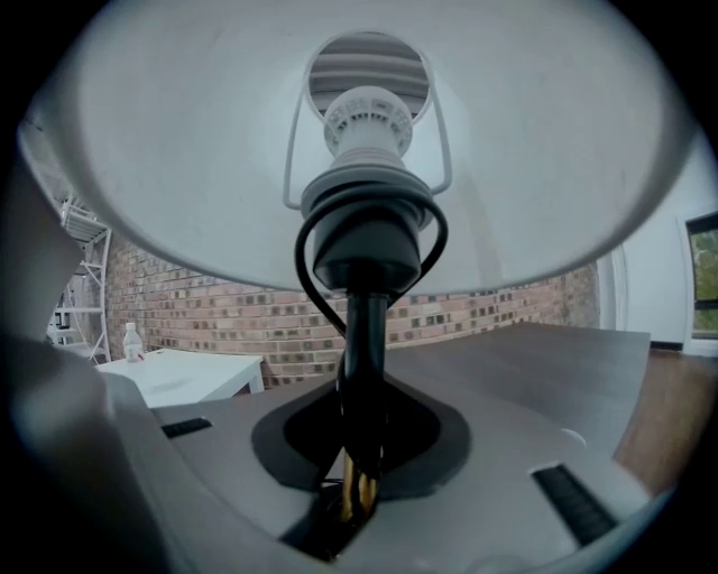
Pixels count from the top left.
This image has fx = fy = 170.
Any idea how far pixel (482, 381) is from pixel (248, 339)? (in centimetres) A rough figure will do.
about 100 cm

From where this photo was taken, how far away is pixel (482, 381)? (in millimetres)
about 379 mm

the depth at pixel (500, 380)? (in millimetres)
about 356 mm

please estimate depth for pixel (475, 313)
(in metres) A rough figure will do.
about 0.86 m

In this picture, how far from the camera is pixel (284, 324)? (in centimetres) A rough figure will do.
about 78 cm

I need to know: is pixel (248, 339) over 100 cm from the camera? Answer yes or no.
no

